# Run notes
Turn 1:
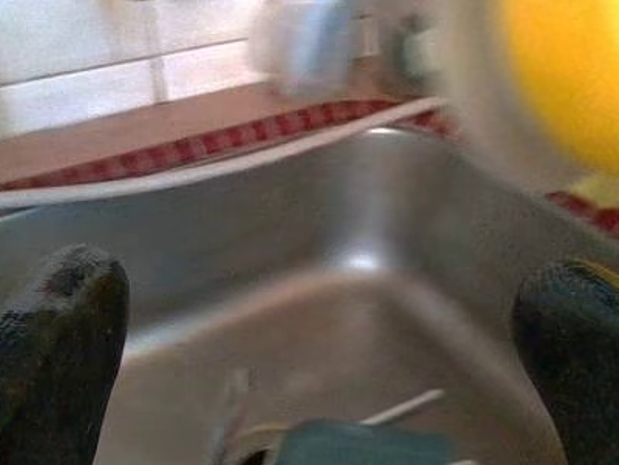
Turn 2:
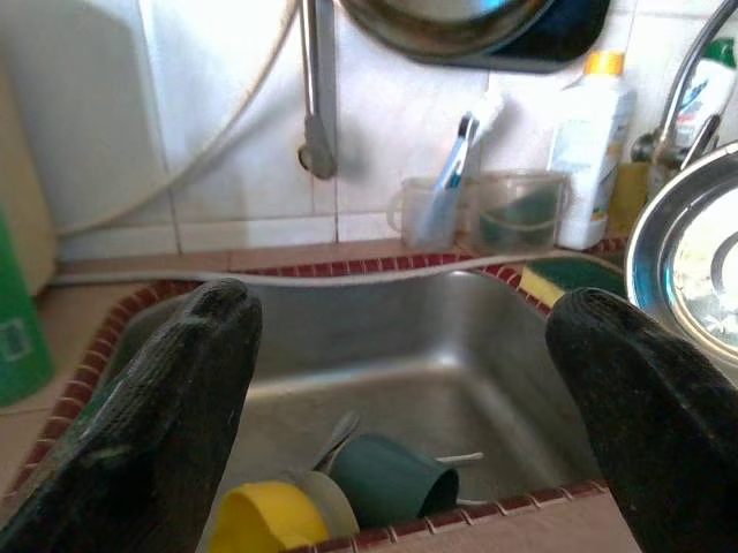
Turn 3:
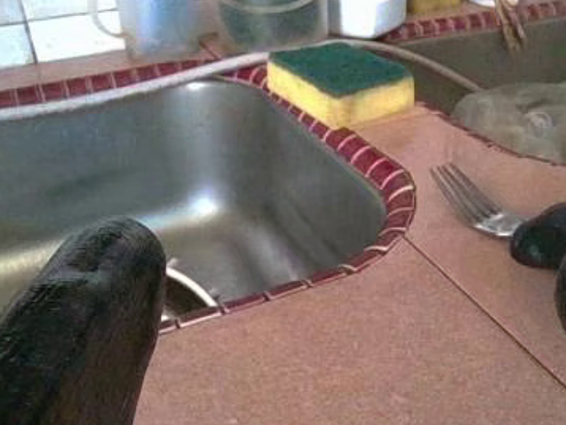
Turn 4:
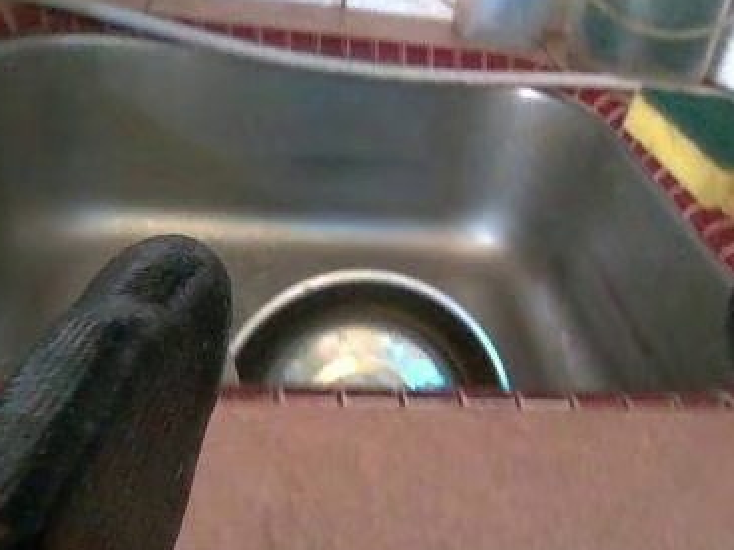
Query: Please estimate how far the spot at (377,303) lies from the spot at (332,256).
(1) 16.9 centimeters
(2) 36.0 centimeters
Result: (1) 16.9 centimeters
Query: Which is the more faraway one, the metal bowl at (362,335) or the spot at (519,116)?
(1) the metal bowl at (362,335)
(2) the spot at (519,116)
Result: (2) the spot at (519,116)
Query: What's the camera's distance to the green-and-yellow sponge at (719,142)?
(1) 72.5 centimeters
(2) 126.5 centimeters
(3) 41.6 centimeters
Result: (3) 41.6 centimeters
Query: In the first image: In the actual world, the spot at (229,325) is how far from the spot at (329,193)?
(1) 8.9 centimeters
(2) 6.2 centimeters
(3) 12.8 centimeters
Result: (3) 12.8 centimeters
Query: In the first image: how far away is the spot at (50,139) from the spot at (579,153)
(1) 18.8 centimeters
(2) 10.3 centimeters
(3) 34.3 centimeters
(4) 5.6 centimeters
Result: (3) 34.3 centimeters
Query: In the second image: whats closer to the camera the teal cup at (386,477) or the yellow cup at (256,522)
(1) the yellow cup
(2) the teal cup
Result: (1) the yellow cup
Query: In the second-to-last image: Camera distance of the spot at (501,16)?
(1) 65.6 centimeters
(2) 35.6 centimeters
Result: (1) 65.6 centimeters
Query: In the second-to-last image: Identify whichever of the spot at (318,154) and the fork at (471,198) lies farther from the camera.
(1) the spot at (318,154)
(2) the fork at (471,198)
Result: (1) the spot at (318,154)
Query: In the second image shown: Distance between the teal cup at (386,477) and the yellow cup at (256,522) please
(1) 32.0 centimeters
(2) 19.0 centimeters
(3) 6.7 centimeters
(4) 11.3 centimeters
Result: (4) 11.3 centimeters
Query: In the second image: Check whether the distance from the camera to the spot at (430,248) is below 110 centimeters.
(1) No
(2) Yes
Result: (2) Yes
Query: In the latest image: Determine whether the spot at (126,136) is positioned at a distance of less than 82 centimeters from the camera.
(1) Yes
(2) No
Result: (1) Yes
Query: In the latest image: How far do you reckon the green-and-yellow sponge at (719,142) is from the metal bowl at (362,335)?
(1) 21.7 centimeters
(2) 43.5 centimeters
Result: (1) 21.7 centimeters
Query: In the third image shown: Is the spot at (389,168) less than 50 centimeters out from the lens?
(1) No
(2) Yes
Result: (2) Yes
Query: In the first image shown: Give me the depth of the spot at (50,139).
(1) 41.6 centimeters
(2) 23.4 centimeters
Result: (1) 41.6 centimeters
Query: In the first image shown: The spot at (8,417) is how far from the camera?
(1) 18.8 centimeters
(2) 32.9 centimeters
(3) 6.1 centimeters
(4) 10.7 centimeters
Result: (3) 6.1 centimeters
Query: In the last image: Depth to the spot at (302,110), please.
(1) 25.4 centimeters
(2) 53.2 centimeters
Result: (2) 53.2 centimeters
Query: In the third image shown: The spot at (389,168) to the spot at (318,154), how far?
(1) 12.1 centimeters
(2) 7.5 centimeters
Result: (2) 7.5 centimeters
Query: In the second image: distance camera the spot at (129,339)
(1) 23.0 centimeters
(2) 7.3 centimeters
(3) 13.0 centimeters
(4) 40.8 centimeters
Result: (4) 40.8 centimeters
